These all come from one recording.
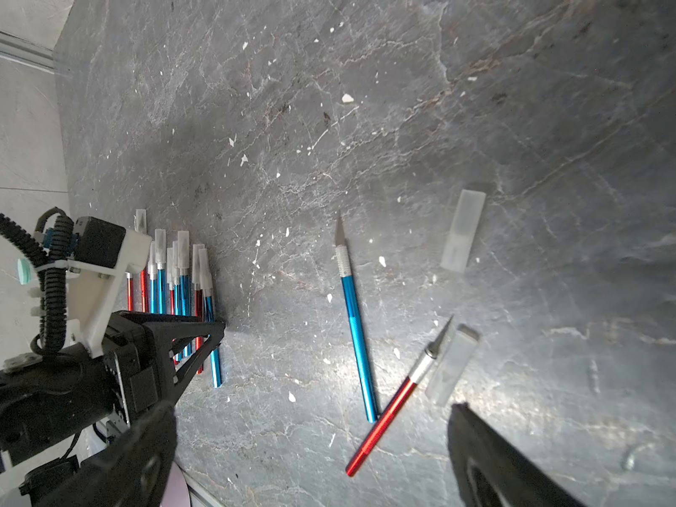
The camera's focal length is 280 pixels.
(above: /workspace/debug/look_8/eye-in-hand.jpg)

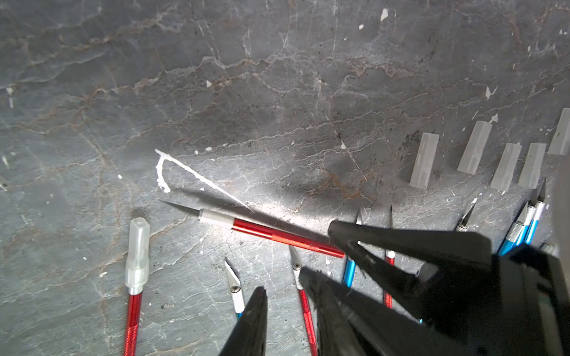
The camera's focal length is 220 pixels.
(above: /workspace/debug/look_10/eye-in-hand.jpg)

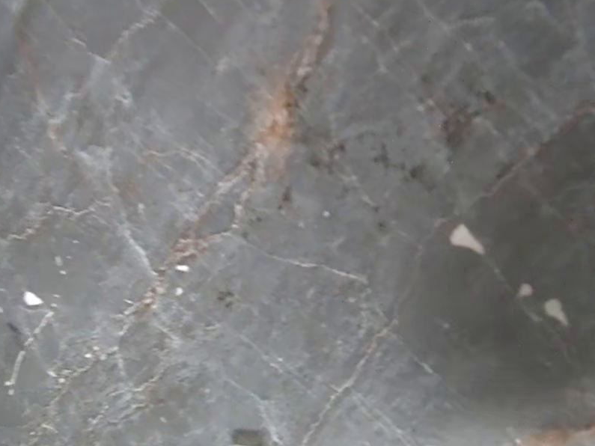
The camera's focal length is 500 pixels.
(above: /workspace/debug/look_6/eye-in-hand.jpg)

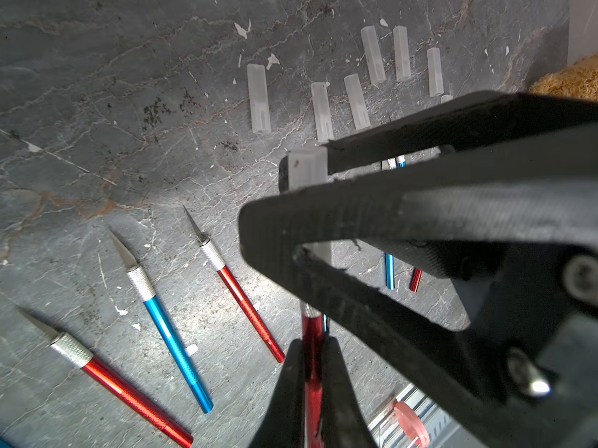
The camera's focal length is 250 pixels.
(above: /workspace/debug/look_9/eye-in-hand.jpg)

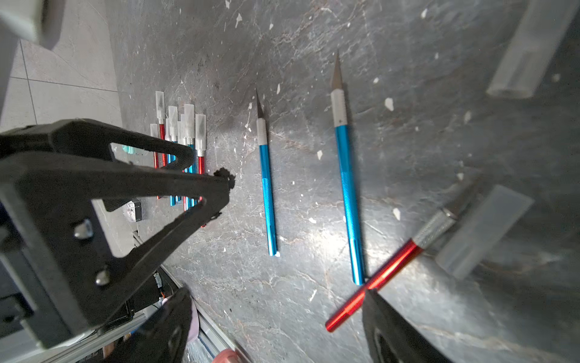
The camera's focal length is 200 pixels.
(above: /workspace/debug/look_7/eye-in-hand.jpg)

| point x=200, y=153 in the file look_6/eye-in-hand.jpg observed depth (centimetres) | 15.1 |
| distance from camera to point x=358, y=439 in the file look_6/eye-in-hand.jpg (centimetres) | 13.3 |
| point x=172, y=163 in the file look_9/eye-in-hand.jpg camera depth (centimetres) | 15.6 |
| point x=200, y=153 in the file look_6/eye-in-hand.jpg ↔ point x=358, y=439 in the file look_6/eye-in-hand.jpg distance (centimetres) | 8.8 |
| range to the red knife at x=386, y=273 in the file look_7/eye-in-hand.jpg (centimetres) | 11.9 |
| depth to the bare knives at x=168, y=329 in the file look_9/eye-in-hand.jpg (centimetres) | 16.7 |
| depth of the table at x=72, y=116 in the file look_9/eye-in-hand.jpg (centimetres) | 13.4 |
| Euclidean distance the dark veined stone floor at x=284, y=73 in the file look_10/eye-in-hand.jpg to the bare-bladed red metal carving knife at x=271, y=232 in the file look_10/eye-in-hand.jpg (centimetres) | 9.8 |
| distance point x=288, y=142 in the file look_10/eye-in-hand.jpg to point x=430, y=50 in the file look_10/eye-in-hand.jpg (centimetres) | 11.2 |
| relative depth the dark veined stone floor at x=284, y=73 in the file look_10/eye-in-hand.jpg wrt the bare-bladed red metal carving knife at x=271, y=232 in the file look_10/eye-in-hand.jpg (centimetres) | -3.0 |
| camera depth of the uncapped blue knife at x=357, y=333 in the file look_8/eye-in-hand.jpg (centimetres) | 19.9 |
